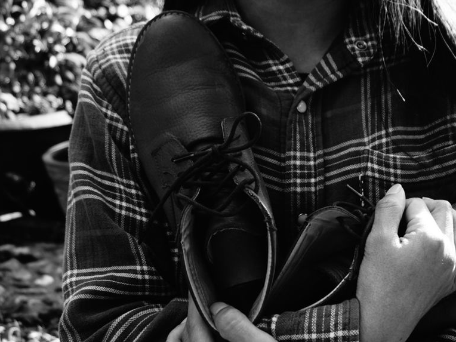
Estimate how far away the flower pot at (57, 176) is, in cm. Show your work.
Edges: (63, 141), (64, 213)
True size ≈ 38.4 cm
Size in the image = √((64 − 63)² + (213 − 141)²) = 72 px
Focal length ≈ 760 px
Depth = focal length × true size / size in the image = 760 × 38.4 / 72 = 405.3 cm
